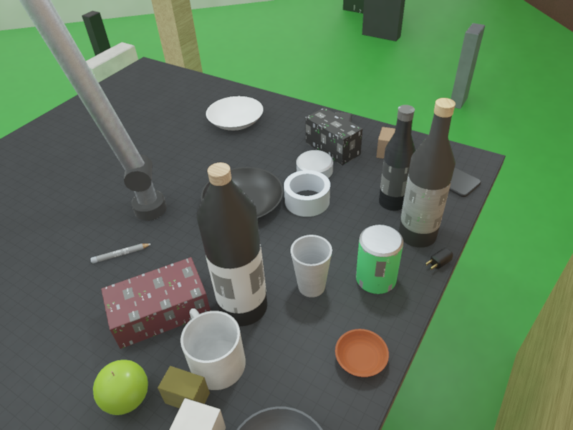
is the block seen at (183, 387) closer than 100 centimetres to the camera
Write 1 for yes and 0 for no. 1
is the marker seen at (119, 253) closer than 200 centimetres to the camera
Write 1 for yes and 0 for no. 1
is the spot at (353, 107) closer than 430 centimetres to the camera
Write 1 for yes and 0 for no. 1
is the cup seen at (311, 254) closer than 40 centimetres to the camera
Write 1 for yes and 0 for no. 0
is the bottle seen at (397, 161) closer than 39 centimetres to the camera
Write 1 for yes and 0 for no. 0
is the spot at (523, 134) closer than 200 centimetres to the camera
Write 1 for yes and 0 for no. 0
